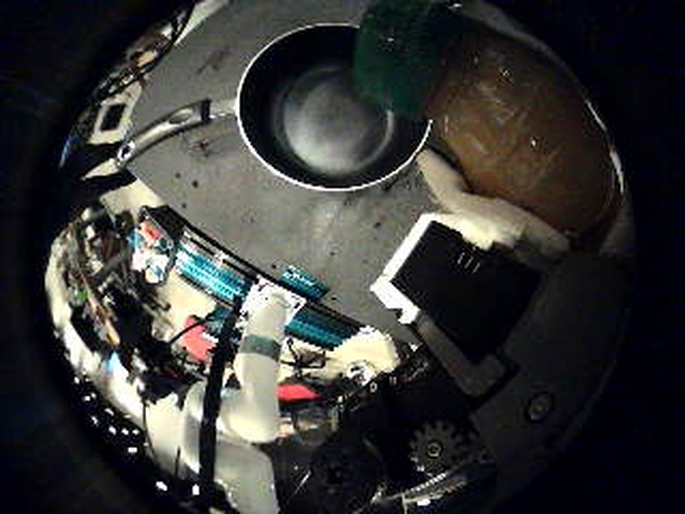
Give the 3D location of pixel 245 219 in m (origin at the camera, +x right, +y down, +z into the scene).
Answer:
(-0.155, -0.055, 0.240)

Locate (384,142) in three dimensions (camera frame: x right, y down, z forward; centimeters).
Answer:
(6.0, -15.5, 19.8)

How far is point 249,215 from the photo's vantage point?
237 millimetres

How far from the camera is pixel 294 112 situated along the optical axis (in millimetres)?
176

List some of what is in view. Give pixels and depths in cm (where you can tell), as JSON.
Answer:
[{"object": "green cap", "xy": [401, 54]}, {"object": "grey worktop", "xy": [255, 230], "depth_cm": 25.0}, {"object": "bottle", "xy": [514, 129]}, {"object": "dark cup", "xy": [322, 108], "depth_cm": 17.8}]

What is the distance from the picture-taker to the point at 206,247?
1.093ft

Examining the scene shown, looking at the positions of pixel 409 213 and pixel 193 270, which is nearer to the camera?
pixel 409 213

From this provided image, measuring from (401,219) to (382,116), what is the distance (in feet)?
0.537

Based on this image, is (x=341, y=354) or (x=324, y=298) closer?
(x=324, y=298)

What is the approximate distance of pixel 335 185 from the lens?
16.1 cm

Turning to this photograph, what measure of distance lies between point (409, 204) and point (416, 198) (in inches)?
0.61

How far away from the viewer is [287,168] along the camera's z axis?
170 mm

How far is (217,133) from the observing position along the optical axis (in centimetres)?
17.4

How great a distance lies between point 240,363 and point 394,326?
36.2 cm

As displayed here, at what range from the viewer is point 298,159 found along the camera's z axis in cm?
20.2

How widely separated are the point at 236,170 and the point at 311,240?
163mm

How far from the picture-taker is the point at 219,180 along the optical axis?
0.207 m

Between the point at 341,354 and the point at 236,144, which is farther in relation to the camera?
the point at 341,354
